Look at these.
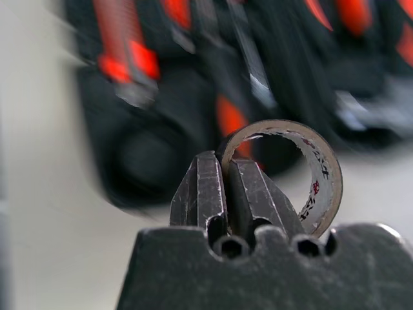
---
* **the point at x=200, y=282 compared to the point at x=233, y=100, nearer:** point at x=200, y=282
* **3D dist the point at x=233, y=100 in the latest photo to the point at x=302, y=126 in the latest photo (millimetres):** 72
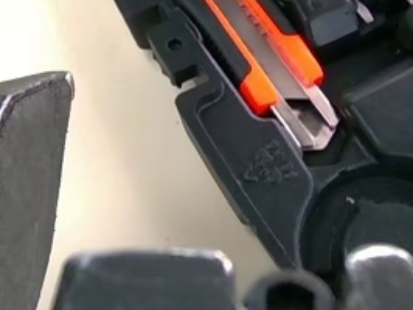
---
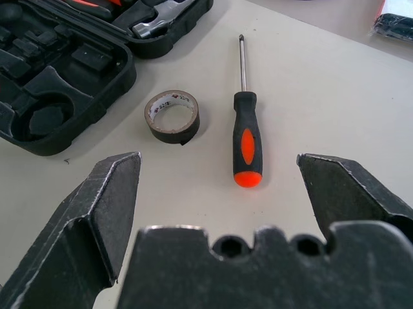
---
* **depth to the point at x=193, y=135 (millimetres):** 244
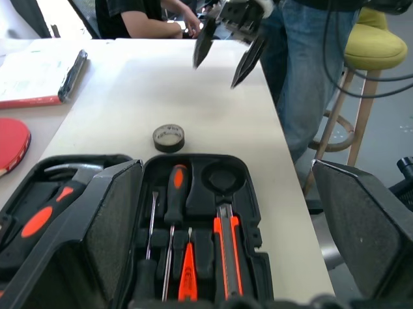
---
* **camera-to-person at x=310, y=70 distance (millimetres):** 745
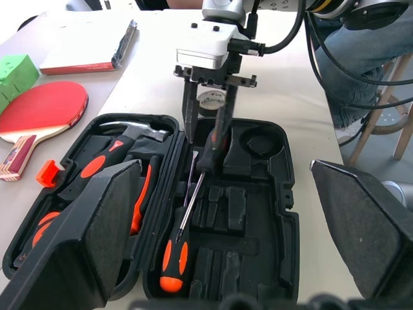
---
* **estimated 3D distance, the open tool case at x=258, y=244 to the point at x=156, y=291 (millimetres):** 107
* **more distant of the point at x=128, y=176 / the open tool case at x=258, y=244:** open tool case at x=258, y=244
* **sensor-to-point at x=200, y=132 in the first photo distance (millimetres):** 166
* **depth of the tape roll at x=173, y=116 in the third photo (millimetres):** 253
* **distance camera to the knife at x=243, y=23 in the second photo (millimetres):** 211
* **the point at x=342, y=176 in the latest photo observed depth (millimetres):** 81
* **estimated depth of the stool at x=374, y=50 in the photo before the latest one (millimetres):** 843
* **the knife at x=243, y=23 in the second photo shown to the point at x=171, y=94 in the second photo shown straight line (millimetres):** 35
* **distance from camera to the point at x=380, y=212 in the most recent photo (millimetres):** 64
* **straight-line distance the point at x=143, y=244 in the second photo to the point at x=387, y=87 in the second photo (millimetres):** 91
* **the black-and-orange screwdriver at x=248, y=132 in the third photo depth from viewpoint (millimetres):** 225
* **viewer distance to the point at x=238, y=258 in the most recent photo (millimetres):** 239
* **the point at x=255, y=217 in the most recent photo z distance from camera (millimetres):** 281
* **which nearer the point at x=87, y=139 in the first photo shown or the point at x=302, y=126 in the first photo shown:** point at x=302, y=126 in the first photo shown
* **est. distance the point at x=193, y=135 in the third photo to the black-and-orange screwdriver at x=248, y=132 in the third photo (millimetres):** 52
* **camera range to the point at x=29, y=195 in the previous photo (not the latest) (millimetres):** 308
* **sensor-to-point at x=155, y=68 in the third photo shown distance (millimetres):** 289
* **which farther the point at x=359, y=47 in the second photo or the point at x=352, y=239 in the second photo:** point at x=359, y=47 in the second photo
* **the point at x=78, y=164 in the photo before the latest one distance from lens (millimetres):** 342
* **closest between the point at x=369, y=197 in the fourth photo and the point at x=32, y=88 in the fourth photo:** point at x=369, y=197 in the fourth photo
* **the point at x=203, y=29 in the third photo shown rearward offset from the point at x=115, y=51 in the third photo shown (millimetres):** 45
